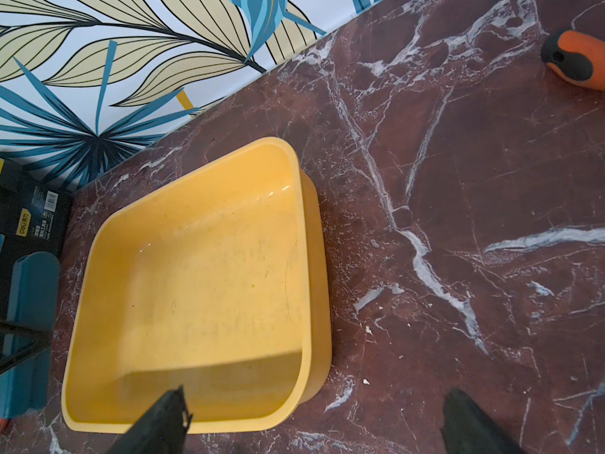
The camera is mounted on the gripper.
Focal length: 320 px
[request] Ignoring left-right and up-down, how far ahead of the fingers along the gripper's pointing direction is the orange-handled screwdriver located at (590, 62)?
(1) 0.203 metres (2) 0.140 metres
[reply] (1)
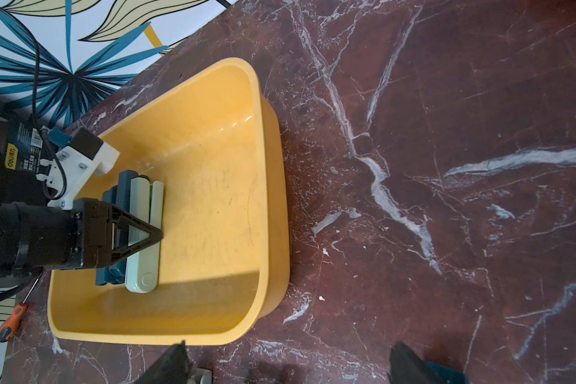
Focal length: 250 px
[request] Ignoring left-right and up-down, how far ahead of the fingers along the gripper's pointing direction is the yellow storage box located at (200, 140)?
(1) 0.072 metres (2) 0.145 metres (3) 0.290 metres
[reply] (3)
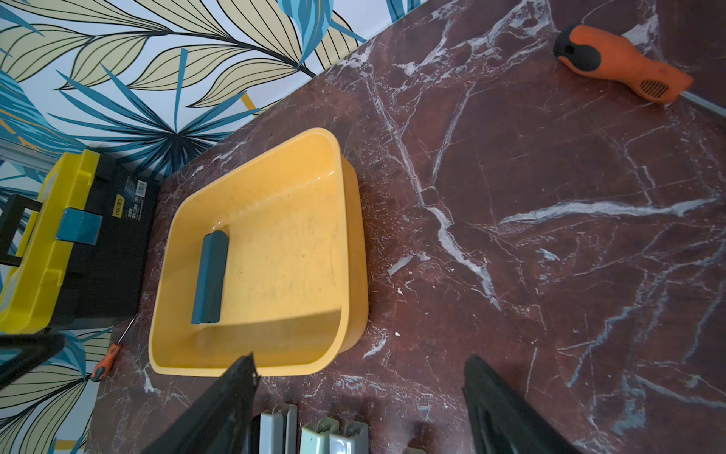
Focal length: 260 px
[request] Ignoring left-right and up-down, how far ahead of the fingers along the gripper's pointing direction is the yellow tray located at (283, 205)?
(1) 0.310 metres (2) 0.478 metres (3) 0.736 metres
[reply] (1)
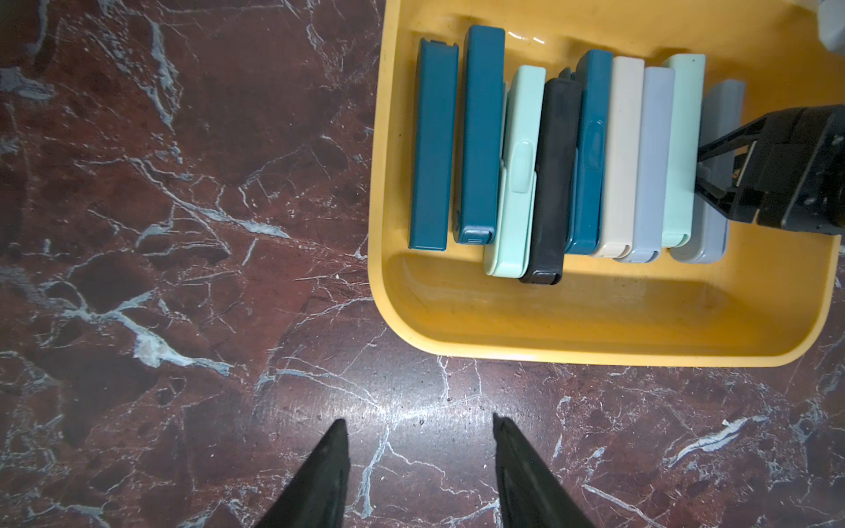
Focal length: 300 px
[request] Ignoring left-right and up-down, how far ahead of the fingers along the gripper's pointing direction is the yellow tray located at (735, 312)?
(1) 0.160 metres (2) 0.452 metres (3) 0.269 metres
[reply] (1)
